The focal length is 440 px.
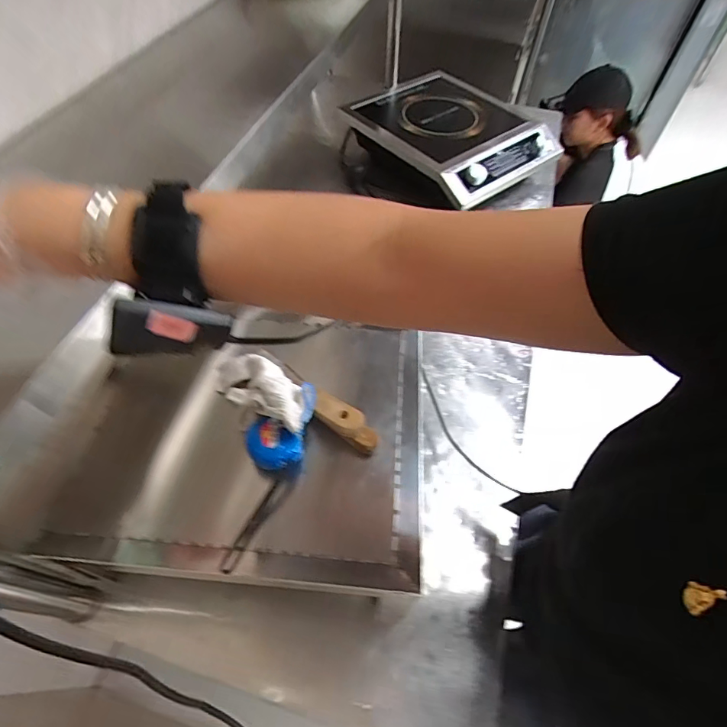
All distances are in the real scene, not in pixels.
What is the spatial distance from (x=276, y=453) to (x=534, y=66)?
2.467 meters

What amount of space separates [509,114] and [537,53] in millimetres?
1417

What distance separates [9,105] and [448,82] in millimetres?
958

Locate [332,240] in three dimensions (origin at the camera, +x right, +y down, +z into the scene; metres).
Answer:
(-0.018, -0.073, 0.260)

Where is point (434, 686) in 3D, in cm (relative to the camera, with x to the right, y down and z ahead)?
(8.1, 36.5, 49.1)

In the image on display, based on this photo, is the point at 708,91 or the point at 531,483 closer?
the point at 531,483

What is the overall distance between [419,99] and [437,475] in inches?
36.52

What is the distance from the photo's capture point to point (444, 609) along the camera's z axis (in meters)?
0.533

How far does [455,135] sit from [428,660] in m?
0.983

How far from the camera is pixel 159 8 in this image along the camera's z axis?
34.43 inches

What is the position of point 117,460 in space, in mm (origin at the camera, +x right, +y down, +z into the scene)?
(-281, 112, 499)

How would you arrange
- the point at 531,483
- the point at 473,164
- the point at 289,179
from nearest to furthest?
the point at 531,483
the point at 473,164
the point at 289,179

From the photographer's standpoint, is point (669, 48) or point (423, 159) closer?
point (423, 159)

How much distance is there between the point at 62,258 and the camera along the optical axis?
0.789 ft

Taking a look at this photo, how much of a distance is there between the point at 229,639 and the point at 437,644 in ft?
0.800

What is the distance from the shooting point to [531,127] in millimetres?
991

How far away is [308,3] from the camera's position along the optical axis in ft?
3.197

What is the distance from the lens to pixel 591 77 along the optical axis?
135.7 centimetres

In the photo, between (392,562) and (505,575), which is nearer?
(392,562)

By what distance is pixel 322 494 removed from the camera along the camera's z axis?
1.547ft

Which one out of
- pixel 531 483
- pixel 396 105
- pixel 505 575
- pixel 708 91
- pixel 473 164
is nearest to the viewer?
pixel 505 575

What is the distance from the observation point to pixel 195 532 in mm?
441

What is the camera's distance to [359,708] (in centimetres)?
48.0
